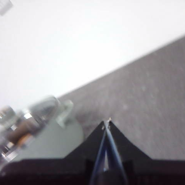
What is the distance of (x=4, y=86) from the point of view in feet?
3.304

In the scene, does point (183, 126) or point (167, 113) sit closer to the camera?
point (183, 126)

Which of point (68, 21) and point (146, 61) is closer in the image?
point (146, 61)

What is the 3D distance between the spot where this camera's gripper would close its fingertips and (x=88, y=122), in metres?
0.438

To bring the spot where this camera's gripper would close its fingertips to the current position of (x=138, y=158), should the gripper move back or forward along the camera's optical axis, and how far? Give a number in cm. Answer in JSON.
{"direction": "back", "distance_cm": 5.5}

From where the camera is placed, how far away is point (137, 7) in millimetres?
645

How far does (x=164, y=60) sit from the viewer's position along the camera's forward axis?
1.984 feet

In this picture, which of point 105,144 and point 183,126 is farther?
point 183,126

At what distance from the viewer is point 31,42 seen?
0.823m

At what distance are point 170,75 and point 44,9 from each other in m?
0.562

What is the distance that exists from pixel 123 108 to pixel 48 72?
0.523m

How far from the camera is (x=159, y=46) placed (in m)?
0.711

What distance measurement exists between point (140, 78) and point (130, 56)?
0.198 m

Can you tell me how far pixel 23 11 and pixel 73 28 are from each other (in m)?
0.218

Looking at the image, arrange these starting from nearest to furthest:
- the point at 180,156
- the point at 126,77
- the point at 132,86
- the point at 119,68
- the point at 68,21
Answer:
the point at 180,156, the point at 132,86, the point at 126,77, the point at 68,21, the point at 119,68

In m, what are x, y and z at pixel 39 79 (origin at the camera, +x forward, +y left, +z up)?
(0.939, 0.276, 0.070)

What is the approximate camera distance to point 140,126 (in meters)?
0.403

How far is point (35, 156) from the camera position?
14.16 inches

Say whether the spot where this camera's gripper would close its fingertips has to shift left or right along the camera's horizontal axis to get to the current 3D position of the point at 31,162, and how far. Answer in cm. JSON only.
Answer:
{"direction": "left", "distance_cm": 3.0}

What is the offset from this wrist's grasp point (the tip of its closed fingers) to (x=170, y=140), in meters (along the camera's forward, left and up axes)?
(0.190, -0.138, -0.066)

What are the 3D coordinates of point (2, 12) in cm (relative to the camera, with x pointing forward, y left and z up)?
(77.7, 38.5, 34.3)

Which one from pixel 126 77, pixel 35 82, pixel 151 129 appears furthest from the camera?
pixel 35 82

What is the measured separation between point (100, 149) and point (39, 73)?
876 millimetres

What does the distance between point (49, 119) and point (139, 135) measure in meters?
0.204

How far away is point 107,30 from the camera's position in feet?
2.360

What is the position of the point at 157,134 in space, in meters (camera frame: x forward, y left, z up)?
(0.353, -0.135, -0.087)

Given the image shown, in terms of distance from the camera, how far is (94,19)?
27.81 inches
